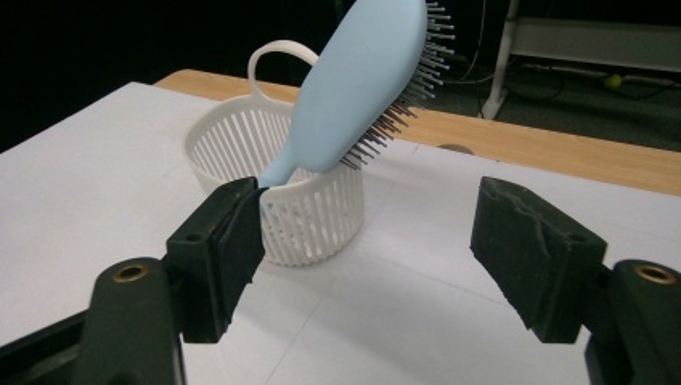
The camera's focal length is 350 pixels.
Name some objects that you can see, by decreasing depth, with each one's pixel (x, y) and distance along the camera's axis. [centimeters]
1. white plastic basket: [307, 220]; 23.1 cm
2. light blue hairbrush: [384, 58]; 15.8 cm

